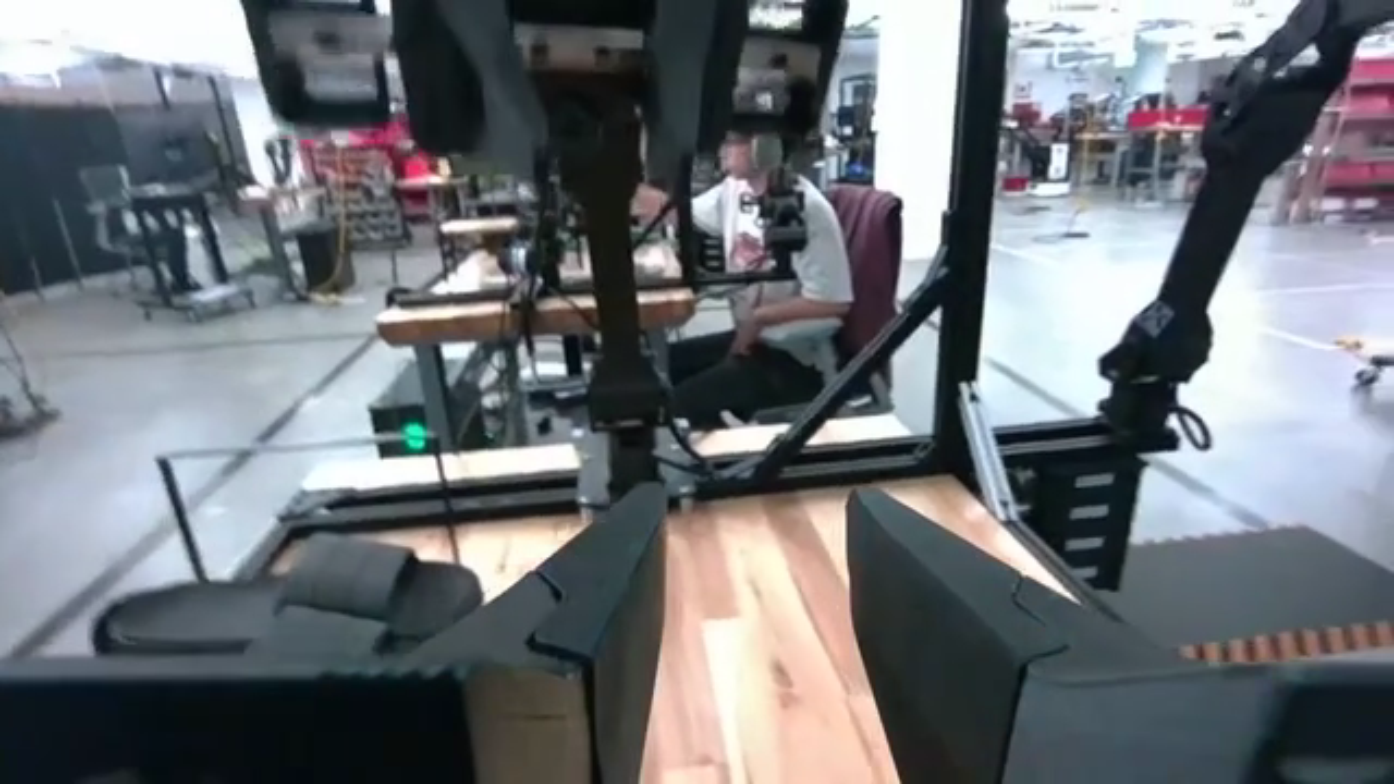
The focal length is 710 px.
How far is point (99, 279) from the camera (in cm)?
474.9
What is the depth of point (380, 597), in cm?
48.9
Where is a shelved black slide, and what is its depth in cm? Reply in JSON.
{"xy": [360, 599], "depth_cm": 48.5}
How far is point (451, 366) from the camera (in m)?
2.107
